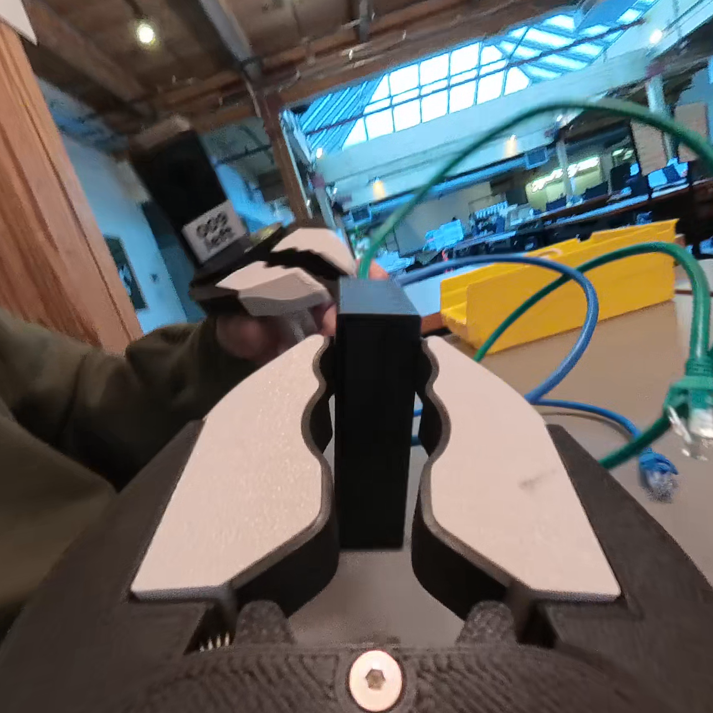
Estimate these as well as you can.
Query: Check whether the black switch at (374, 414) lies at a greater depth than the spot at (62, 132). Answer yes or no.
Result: no
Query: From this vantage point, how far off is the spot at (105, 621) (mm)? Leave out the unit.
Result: 60
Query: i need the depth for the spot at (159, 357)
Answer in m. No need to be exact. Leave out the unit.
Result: 0.41
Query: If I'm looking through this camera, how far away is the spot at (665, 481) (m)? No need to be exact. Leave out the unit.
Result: 0.23
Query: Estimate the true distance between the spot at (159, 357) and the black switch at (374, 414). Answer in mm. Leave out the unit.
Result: 329
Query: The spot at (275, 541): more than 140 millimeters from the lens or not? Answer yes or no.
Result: no
